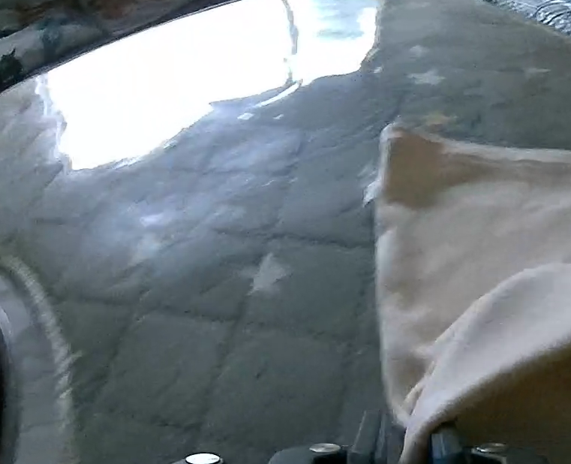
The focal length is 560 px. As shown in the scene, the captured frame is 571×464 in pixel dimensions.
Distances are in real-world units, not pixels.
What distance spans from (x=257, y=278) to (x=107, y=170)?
0.490ft

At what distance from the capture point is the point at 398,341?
213mm

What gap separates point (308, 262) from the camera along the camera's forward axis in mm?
262

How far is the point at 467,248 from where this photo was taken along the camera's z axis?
0.239 meters

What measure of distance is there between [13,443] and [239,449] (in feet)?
0.341

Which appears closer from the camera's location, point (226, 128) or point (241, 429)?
point (241, 429)

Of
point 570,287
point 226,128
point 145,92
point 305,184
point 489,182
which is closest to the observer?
point 570,287

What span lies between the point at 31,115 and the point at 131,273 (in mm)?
249

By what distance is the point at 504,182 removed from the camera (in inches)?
10.50

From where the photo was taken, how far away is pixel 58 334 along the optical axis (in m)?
0.250

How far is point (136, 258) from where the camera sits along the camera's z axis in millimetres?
280

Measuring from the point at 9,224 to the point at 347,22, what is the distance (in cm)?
32.9

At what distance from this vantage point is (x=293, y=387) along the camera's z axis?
8.39 inches

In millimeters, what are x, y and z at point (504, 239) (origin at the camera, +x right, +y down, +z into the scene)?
(96, 2, 233)

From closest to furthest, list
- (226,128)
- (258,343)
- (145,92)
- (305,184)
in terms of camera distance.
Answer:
(258,343), (305,184), (226,128), (145,92)

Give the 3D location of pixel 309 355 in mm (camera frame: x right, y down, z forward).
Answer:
(9, 50, 223)

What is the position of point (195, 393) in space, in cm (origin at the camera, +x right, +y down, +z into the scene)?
(-3.8, 6.3, 21.7)

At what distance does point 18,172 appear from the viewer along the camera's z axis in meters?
0.368

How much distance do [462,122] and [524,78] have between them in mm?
87

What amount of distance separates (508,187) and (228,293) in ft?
0.474

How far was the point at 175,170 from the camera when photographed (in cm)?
33.5

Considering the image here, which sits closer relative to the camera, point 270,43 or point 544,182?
point 544,182

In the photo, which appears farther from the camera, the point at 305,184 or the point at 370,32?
the point at 370,32
